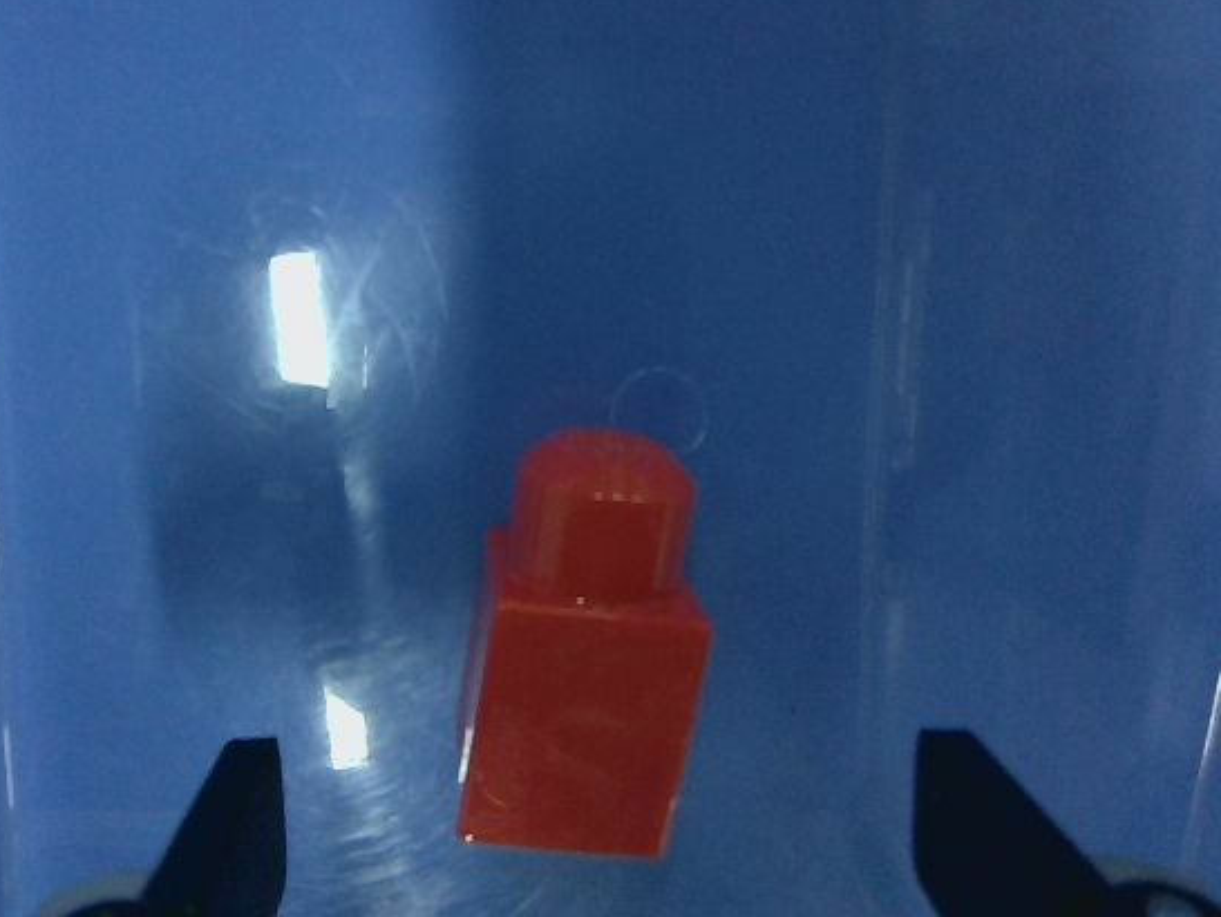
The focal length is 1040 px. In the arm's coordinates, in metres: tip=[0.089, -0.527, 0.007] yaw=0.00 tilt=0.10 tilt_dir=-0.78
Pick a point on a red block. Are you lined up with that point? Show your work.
Red block: pixel (591, 627)
Spot straight below the gripper: (591, 756)
Error right in the picture ≈ -0.002 m
Error up in the picture ≈ 0.028 m
Picture right, in the arm's axes = (cos(yaw), sin(yaw)) = (cos(0.00), sin(0.00)) = (1.000, 0.000)
Picture up, in the arm's axes = (-sin(yaw), cos(yaw)) = (0.000, 1.000)
Move = error right × picture right + error up × picture up = -0.002 × (1.000, 0.000) + 0.028 × (0.000, 1.000) = (-0.002, 0.028) m
Target = tip + move = (0.089, -0.527) + (-0.002, 0.028) = (0.087, -0.499) m
Length of the move = √((-0.002)² + 0.028²) = 0.028 m
Lined up (within 0.02 m)? 0.028 ≥ 0.02, so no
